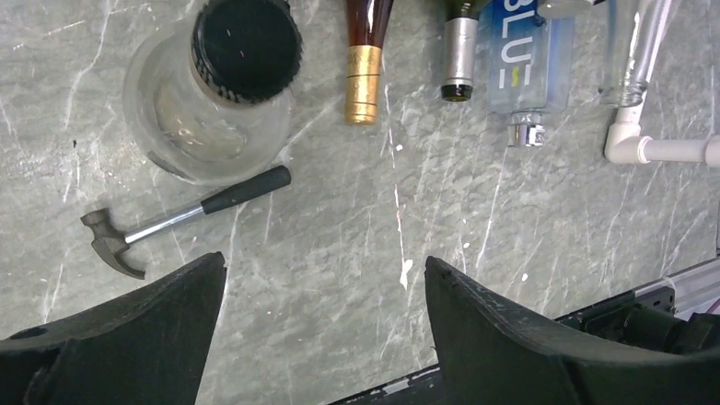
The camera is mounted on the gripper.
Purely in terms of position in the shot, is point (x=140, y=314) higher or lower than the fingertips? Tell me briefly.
In the shot, point (x=140, y=314) appears lower than the fingertips.
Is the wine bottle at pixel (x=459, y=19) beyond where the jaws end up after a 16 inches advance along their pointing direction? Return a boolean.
false
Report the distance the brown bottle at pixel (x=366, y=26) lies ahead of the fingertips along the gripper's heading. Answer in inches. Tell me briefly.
Something like 9.7 inches.
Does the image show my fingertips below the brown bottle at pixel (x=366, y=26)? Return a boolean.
True.
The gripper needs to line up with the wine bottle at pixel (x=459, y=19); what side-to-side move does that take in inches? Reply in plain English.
4.3 inches right to line up with the wine bottle at pixel (x=459, y=19).
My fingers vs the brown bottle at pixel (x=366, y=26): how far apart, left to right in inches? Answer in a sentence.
My estimate is 1.0 inches right.
